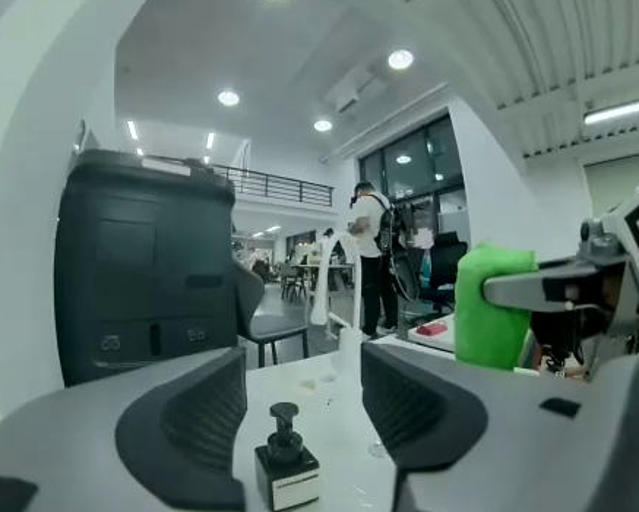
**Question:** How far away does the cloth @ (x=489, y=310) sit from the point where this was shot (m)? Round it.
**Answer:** 0.18 m

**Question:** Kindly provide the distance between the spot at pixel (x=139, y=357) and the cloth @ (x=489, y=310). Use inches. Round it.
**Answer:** 27 in

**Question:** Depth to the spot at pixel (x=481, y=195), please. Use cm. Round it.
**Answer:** 386 cm

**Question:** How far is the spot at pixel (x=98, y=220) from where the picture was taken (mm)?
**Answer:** 385 mm

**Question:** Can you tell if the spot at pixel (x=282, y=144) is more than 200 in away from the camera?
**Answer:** Yes

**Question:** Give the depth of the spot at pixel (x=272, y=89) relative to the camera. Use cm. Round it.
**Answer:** 433 cm

